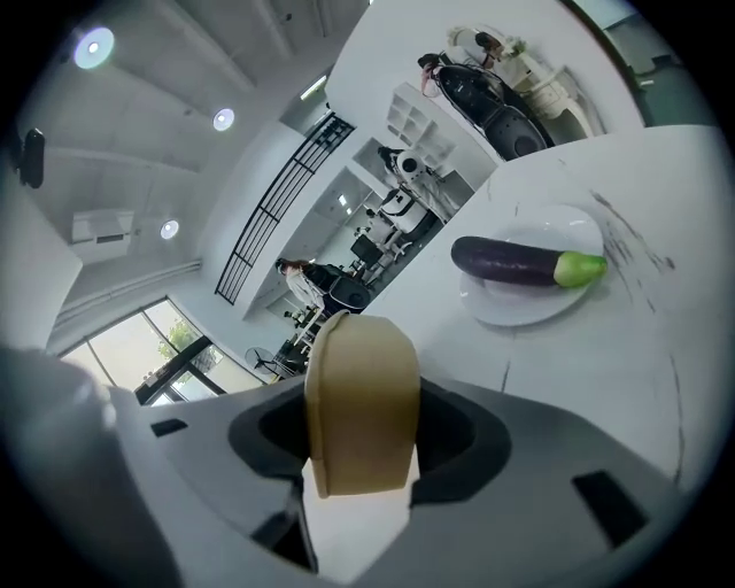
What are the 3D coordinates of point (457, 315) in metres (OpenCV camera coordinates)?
(0.109, 0.030, 0.195)

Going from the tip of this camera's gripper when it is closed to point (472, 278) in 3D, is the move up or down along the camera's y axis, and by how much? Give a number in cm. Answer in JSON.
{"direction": "up", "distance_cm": 6.7}

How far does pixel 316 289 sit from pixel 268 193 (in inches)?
141.08

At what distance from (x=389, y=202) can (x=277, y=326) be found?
4962mm

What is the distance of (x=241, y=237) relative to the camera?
12.889 ft

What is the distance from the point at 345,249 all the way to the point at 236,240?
445.6cm

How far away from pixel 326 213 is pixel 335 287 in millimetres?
3997

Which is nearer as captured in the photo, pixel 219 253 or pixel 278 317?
pixel 219 253

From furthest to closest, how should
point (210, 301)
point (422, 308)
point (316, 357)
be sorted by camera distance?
point (210, 301), point (422, 308), point (316, 357)

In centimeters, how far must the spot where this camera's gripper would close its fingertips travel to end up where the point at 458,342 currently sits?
12.3

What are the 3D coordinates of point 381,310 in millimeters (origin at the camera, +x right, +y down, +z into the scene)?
(33, 47, 403)

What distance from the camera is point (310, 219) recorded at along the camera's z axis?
4244mm

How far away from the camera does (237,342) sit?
3815 millimetres

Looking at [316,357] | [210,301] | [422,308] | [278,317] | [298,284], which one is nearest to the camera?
[316,357]

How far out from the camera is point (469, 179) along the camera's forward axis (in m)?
1.741

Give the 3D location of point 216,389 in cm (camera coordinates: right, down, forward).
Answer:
(-329.0, 216.5, 276.5)

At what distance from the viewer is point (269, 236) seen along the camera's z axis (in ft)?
13.093

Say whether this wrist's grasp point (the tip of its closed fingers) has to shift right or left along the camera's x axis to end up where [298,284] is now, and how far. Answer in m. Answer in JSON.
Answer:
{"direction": "left", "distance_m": 0.779}

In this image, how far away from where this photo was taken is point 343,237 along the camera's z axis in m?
7.450

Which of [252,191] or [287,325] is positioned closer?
[252,191]

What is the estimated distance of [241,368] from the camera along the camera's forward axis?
3628 mm

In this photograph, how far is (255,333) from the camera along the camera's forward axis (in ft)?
14.672

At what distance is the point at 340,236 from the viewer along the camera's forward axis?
7419mm

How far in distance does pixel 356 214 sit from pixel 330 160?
3957 millimetres

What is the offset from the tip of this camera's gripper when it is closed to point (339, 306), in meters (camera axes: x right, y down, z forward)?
(-0.295, 0.112, 1.735)

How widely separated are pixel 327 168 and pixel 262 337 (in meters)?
4.814
